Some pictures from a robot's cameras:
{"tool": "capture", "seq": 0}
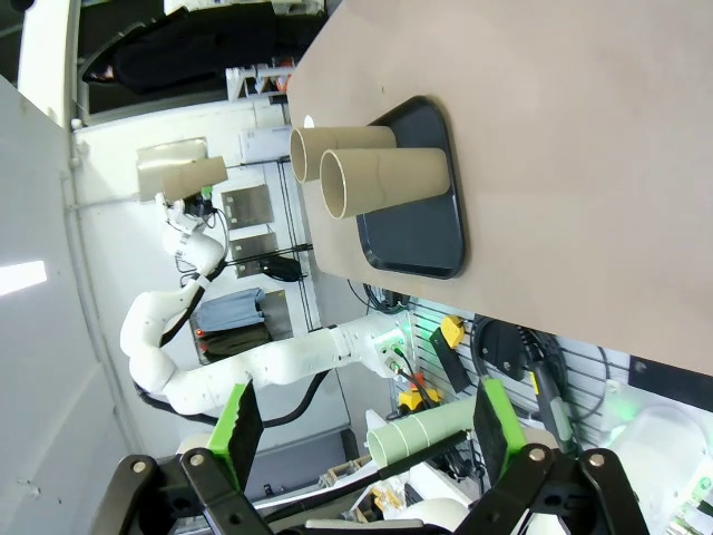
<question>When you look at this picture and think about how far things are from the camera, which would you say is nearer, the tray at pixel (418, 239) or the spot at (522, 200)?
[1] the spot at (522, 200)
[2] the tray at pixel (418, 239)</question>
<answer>1</answer>
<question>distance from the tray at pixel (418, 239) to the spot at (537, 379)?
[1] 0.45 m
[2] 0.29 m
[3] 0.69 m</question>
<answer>2</answer>
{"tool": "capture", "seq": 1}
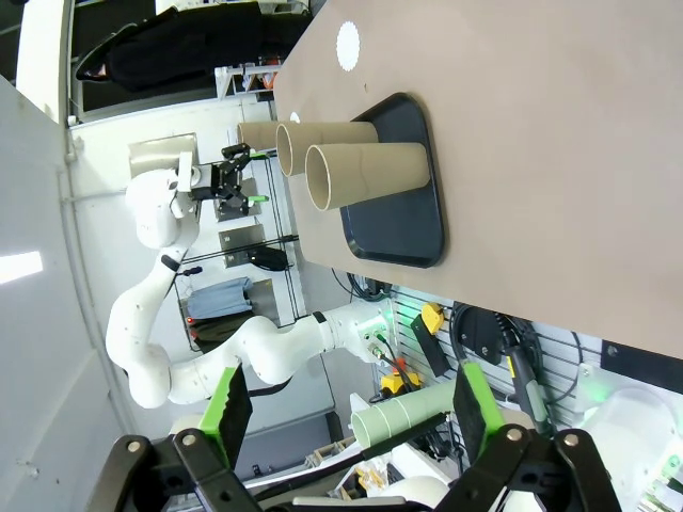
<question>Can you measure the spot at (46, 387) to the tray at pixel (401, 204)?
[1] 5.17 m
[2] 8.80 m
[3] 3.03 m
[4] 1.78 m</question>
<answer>3</answer>
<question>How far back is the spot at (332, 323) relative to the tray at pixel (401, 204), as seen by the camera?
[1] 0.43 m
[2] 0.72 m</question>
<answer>1</answer>
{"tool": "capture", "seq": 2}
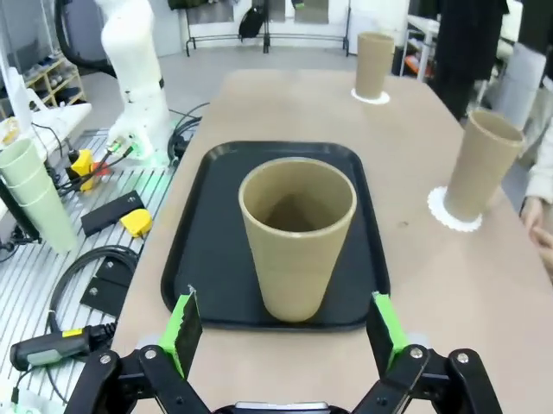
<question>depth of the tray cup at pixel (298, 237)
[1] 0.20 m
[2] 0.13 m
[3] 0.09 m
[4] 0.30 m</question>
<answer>1</answer>
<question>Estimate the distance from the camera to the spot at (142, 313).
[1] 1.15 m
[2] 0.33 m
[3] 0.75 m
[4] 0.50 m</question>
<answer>2</answer>
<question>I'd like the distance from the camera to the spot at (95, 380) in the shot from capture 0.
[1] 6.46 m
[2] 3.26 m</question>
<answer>2</answer>
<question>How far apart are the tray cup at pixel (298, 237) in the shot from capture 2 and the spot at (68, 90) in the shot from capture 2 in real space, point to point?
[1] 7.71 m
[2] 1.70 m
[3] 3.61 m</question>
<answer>3</answer>
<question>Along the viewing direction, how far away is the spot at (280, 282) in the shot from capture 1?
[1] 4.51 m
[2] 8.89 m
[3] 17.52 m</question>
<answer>1</answer>
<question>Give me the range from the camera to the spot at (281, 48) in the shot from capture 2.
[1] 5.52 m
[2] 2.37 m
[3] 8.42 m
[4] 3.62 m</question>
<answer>4</answer>
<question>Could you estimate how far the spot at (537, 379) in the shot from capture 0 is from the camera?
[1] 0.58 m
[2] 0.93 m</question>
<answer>1</answer>
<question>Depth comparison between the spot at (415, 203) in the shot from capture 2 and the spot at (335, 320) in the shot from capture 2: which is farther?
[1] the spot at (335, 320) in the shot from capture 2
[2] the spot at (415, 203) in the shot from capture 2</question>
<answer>2</answer>
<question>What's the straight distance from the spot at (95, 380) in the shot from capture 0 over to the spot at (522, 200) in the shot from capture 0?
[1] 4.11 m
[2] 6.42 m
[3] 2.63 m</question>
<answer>1</answer>
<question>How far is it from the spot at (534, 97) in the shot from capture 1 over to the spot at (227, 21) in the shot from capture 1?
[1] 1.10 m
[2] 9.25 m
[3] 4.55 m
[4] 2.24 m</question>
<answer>4</answer>
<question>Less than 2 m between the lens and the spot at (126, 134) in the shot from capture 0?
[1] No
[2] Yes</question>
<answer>1</answer>
